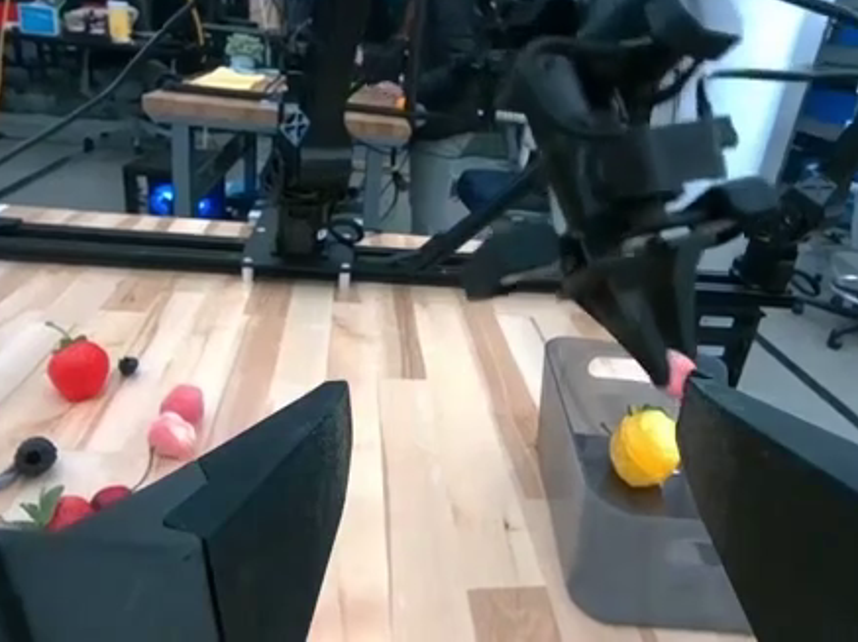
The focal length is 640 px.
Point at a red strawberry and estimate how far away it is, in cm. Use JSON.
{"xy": [81, 360], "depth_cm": 47.1}
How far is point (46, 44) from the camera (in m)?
3.526
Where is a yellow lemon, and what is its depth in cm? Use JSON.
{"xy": [644, 454], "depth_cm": 43.4}
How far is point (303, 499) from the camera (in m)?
0.081
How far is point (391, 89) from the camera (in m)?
2.108
